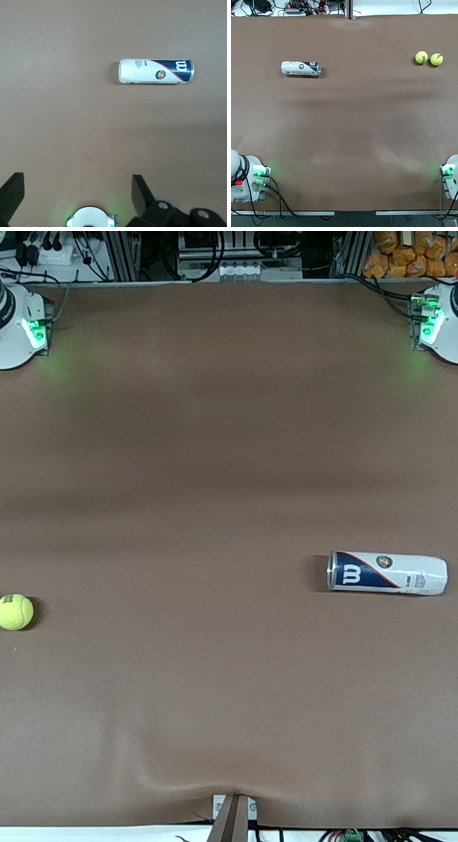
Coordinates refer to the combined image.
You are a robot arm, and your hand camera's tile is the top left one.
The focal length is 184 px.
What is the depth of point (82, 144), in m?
0.668
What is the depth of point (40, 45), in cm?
60.5
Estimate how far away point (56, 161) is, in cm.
68.4
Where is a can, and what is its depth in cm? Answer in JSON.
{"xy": [155, 71], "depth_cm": 53.8}
